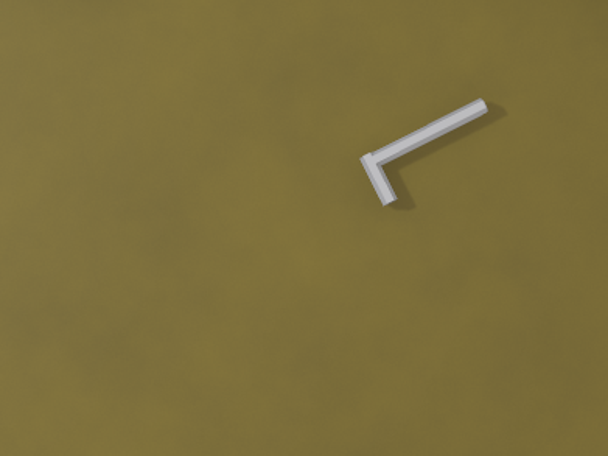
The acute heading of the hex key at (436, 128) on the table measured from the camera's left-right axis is 27 degrees.
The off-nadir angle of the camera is 5 degrees.
